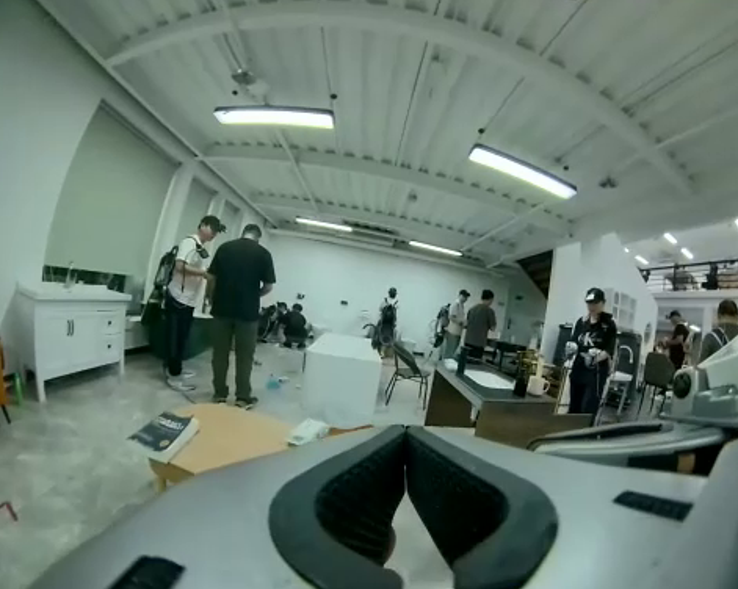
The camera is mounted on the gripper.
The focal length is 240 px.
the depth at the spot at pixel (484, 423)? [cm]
93

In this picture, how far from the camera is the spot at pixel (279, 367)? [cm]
319

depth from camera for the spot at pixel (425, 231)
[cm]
444

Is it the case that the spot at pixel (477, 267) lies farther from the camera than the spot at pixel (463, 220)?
yep

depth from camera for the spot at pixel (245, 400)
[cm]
186

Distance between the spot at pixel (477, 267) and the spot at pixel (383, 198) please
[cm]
243

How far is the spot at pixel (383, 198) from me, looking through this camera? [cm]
387

